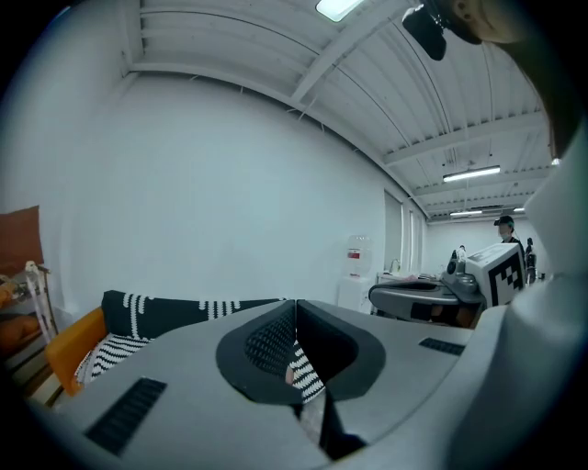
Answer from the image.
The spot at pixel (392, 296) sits 13.0 cm from the camera.
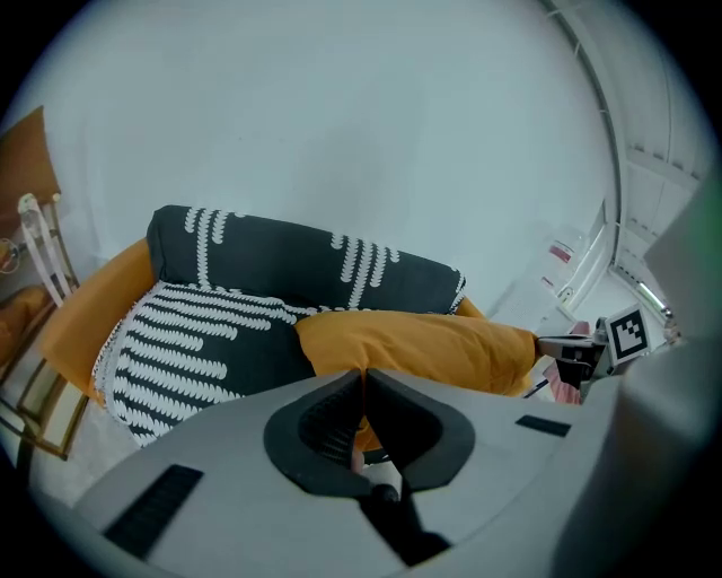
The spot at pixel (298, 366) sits 46.1 cm from the camera.
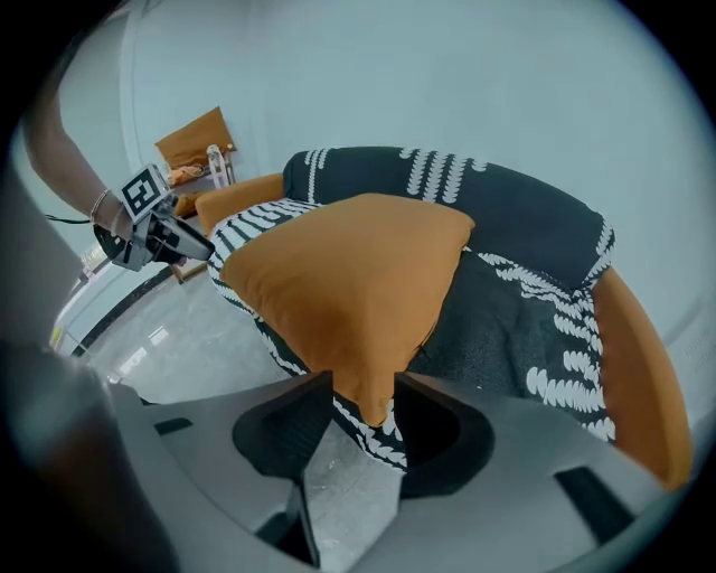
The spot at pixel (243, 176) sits 114.0 cm from the camera.
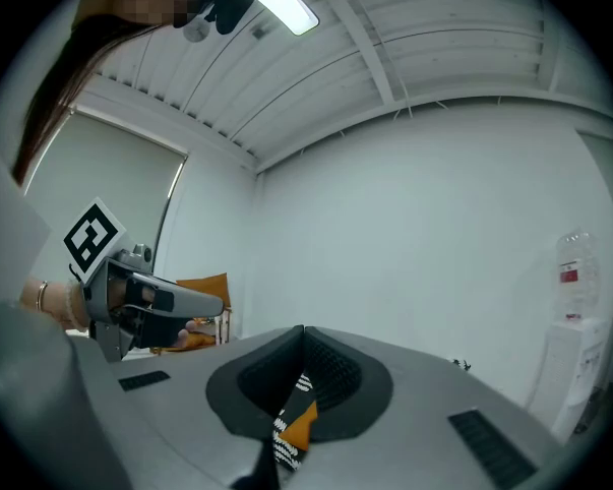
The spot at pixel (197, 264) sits 146.1 cm from the camera.
